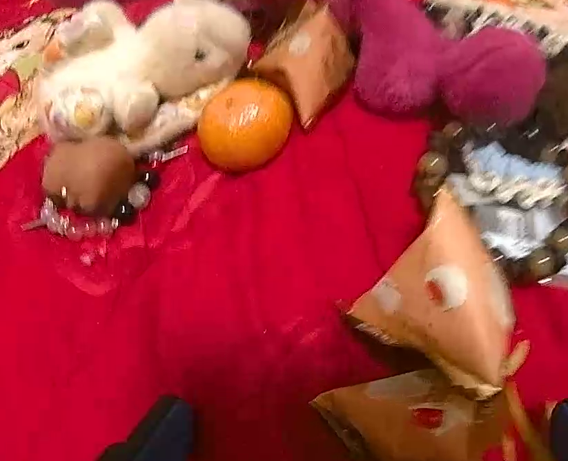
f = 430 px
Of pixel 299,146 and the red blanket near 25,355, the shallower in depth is the red blanket near 25,355.
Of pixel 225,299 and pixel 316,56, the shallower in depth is pixel 225,299.
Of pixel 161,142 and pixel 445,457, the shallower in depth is pixel 445,457.
